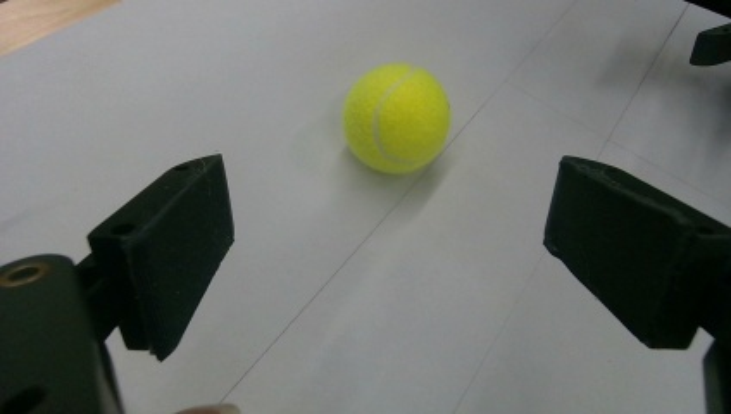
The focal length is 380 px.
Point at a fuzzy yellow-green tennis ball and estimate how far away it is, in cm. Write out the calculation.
Location: (397, 104)
Edge pixels: (396, 64), (396, 173)
Apparent span = 173 - 64 = 109 px
Actual span ≈ 6.3 cm
Depth = focal length · actual span / apparent span = 380 · 6.3 / 109 = 22.0 cm
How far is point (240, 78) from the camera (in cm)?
28.4
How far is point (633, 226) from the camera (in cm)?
7.2
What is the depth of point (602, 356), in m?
0.206
